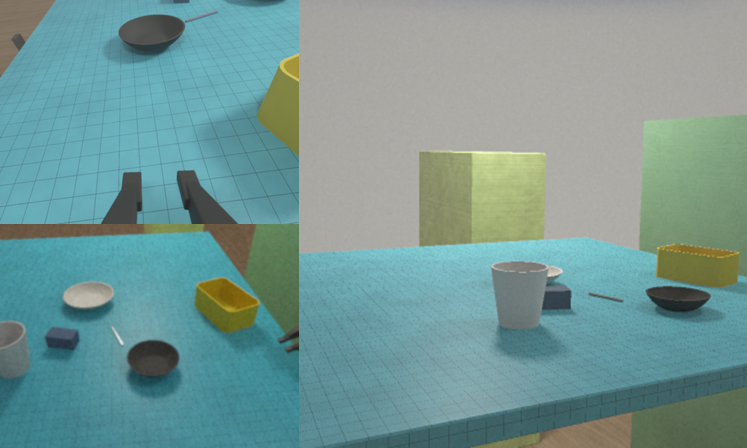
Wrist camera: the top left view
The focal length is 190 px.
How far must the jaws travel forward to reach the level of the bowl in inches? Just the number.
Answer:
10.5
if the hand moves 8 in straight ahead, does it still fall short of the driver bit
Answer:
Yes.
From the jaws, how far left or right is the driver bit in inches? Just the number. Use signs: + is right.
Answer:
4.1
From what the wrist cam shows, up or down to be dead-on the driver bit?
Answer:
up
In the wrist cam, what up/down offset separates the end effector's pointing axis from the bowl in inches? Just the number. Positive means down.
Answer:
-3.3
